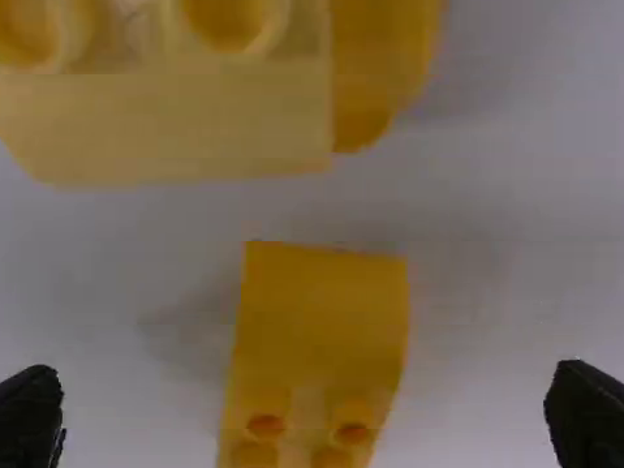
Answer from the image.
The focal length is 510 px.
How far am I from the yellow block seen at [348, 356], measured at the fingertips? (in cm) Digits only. 1.1
